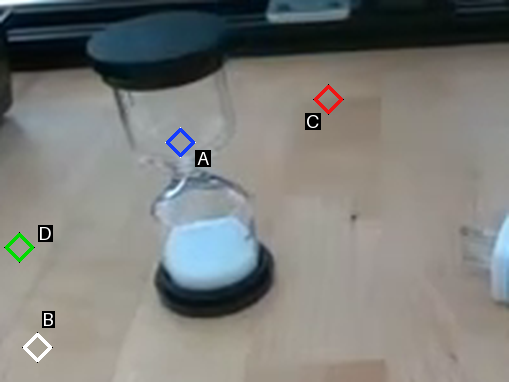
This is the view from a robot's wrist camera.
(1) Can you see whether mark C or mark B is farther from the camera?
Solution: mark C
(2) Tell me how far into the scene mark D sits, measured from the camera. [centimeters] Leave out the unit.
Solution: 37.3
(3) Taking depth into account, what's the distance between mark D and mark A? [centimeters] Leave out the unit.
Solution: 12.1
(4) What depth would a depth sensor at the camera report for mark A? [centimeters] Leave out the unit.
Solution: 28.8
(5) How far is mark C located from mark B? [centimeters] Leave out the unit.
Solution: 22.1
